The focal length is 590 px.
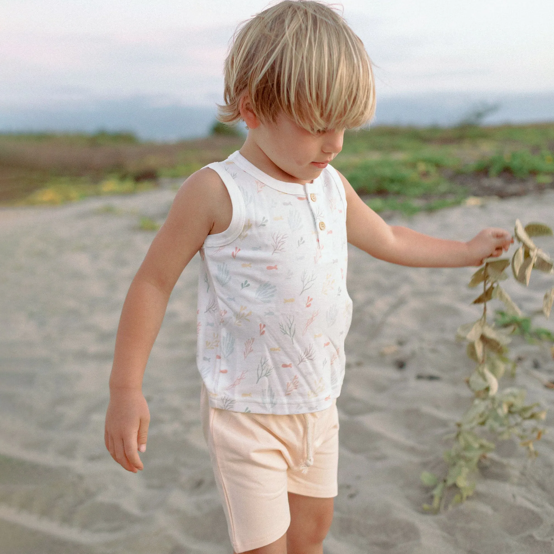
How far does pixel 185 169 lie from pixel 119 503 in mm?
8083

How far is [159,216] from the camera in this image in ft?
22.1

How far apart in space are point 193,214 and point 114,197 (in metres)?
7.86

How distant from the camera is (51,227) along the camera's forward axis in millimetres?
6784

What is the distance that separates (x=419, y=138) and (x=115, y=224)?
7087mm

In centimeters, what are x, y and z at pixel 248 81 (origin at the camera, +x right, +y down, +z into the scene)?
(-6, -44, 132)

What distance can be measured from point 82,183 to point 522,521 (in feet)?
31.0

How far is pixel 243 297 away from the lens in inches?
54.7

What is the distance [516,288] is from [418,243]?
2.07 metres

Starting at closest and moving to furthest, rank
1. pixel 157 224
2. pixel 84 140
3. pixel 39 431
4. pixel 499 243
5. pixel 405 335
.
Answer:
1. pixel 499 243
2. pixel 39 431
3. pixel 405 335
4. pixel 157 224
5. pixel 84 140

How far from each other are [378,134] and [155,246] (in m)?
11.7

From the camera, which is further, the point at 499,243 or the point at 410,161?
the point at 410,161

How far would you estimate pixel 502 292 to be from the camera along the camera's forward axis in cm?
165

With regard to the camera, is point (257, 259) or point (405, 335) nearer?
point (257, 259)

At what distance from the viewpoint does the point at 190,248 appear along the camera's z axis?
138 cm

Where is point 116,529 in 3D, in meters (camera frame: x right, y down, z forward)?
(-0.55, 0.86, 2.01)

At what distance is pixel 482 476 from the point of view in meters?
2.04

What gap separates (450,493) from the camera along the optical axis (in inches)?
78.5

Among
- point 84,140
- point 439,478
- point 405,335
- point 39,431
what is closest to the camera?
point 439,478

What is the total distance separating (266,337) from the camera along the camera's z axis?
1.41 m

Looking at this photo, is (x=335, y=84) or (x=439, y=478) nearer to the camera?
(x=335, y=84)

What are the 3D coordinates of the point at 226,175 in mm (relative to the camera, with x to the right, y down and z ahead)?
(-119, -238, 1380)

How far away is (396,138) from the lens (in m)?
11.8
